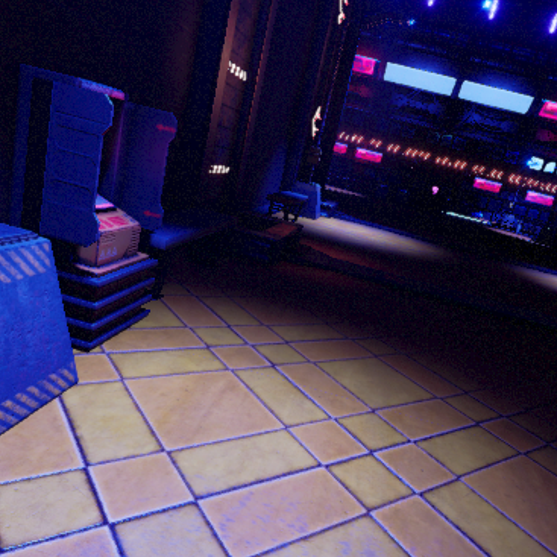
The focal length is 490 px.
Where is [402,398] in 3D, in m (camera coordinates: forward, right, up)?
(4.28, 1.14, -1.09)

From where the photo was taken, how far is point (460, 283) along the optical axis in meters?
10.4

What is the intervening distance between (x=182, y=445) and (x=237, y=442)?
35 cm

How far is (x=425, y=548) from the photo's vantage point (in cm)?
255

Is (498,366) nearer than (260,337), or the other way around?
(260,337)

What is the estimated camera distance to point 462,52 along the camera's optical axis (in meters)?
30.2

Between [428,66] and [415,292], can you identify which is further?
[428,66]

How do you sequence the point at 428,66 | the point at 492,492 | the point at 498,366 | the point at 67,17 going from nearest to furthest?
the point at 492,492, the point at 67,17, the point at 498,366, the point at 428,66

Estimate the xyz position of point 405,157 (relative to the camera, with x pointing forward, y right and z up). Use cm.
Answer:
(4592, 1236, 1157)

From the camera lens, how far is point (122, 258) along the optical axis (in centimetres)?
422

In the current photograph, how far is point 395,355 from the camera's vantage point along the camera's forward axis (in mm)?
5268

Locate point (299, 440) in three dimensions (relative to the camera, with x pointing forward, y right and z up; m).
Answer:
(3.32, 0.16, -1.12)

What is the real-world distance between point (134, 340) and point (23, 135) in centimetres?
178

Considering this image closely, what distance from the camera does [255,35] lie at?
934cm

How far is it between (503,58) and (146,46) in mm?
30290

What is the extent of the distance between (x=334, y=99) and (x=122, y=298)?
24564 millimetres

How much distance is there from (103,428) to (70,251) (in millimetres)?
1475

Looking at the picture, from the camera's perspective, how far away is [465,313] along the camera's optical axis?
7.84m

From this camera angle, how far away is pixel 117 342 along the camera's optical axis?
13.8 feet

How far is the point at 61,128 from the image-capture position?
3454mm

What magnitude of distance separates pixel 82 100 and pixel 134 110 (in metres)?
1.05

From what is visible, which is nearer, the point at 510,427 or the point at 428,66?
the point at 510,427

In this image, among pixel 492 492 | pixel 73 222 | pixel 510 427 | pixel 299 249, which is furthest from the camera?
pixel 299 249
